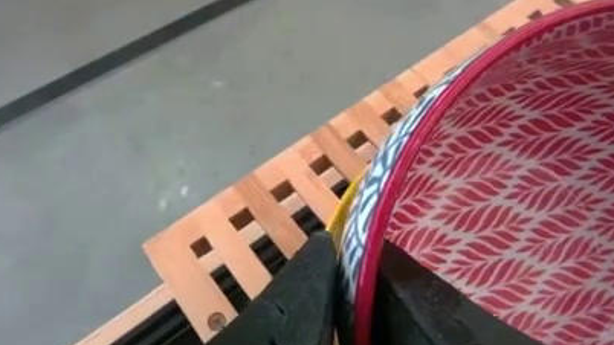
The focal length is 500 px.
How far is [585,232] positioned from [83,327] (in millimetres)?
1292

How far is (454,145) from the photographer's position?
4.89 inches

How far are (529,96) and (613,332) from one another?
0.234ft

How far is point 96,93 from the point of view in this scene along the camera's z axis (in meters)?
1.550

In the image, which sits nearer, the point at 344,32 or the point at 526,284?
the point at 526,284

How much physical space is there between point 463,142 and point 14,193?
152.3cm

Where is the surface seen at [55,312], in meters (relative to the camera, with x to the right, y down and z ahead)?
(-0.627, 0.348, 1.223)

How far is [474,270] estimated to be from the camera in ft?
0.441

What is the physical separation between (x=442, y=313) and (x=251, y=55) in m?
1.632

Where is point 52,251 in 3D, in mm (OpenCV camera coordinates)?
(-674, 208, 1300)

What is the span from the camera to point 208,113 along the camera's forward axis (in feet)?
4.987

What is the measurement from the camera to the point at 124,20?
1701 mm

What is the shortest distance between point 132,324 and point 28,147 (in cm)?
128.3

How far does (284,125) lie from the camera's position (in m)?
1.504

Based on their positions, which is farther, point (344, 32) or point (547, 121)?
point (344, 32)

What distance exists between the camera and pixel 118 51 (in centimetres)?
163.3

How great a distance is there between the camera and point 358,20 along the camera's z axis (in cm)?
171.9

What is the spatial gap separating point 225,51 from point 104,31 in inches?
16.93

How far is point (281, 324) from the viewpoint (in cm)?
6.6

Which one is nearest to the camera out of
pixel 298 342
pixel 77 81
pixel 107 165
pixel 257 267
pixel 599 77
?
pixel 298 342

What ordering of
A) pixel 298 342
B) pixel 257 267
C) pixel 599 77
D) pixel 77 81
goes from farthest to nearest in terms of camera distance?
pixel 77 81
pixel 257 267
pixel 599 77
pixel 298 342

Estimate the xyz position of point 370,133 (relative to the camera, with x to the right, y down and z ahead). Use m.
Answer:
(0.037, -0.023, 0.290)

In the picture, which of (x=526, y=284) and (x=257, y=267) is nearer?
(x=526, y=284)
